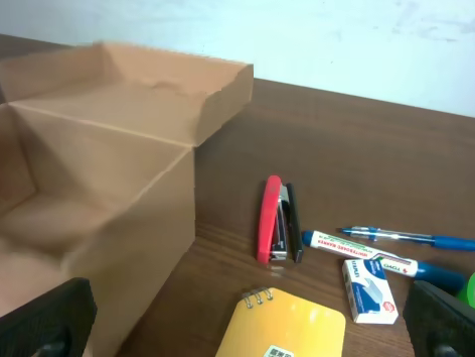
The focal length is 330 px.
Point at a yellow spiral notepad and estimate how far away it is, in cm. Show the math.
Location: (281, 326)
Endpoints: (229, 322), (344, 322)
Size in pixels = 344 - 229 = 115 px
Actual size ≈ 8.4 cm
Depth = focal length · actual size / size in pixels = 330 · 8.4 / 115 = 24.1 cm
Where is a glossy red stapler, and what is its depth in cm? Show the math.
Location: (279, 225)
Endpoints: (260, 219), (298, 219)
Size in pixels = 298 - 260 = 38 px
Actual size ≈ 3.7 cm
Depth = focal length · actual size / size in pixels = 330 · 3.7 / 38 = 32.1 cm
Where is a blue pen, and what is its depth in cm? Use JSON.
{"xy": [447, 242], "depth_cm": 31.0}
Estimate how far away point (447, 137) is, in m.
0.485
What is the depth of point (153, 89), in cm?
36.3
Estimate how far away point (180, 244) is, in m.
0.281
